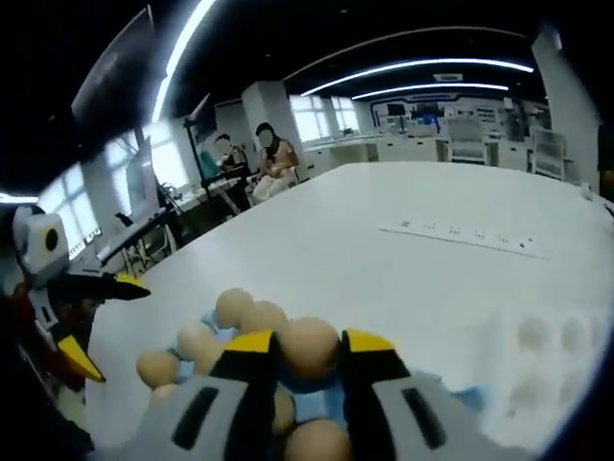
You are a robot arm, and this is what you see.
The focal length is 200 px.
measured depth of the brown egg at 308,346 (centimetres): 10
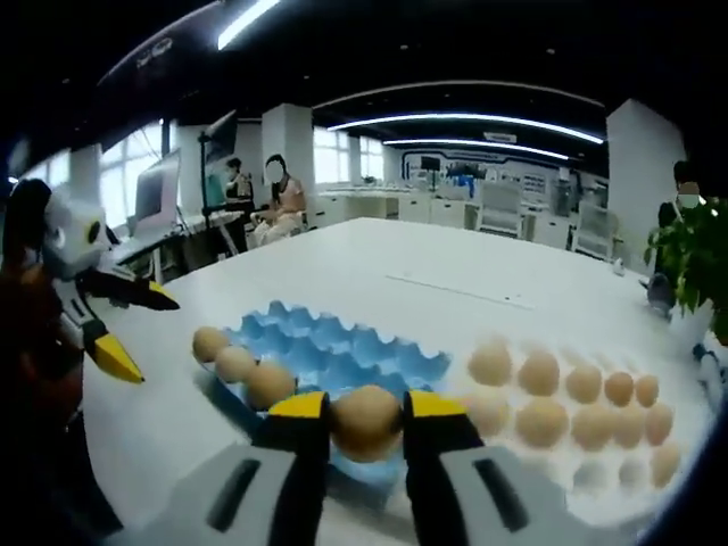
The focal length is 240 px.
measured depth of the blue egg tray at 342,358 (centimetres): 21
